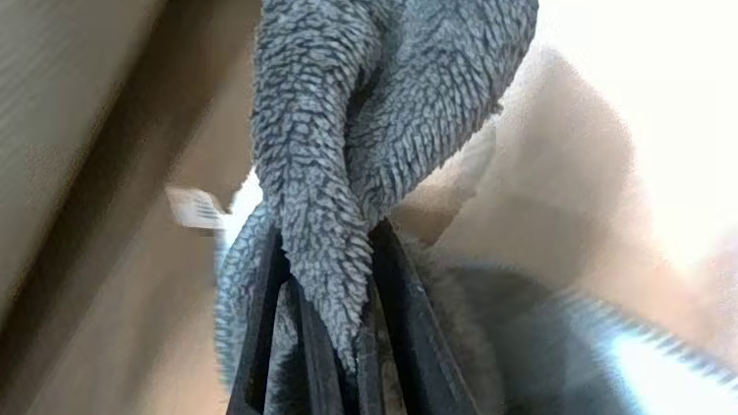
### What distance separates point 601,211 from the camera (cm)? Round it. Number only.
16

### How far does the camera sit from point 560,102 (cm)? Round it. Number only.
17

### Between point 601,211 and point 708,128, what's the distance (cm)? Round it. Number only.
3

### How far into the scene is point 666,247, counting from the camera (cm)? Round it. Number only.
16

